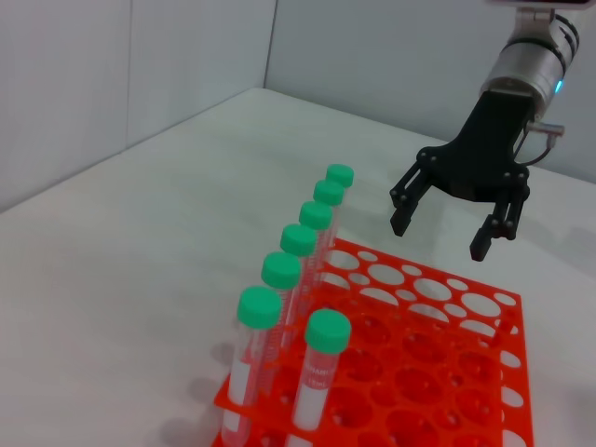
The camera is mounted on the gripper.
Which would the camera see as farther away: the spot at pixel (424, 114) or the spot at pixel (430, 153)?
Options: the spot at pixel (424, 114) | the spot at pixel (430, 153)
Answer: the spot at pixel (424, 114)
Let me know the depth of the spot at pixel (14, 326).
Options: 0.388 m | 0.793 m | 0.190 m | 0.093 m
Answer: 0.388 m
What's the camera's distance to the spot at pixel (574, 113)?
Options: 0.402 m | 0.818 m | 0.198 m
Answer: 0.818 m
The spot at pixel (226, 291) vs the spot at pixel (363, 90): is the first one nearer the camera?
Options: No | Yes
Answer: Yes
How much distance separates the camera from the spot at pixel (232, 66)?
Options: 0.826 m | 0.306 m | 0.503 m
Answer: 0.826 m
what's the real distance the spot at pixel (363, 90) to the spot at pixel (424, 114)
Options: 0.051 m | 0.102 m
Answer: 0.102 m
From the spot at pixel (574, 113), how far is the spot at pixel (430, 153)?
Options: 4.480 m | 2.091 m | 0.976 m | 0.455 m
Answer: 0.455 m
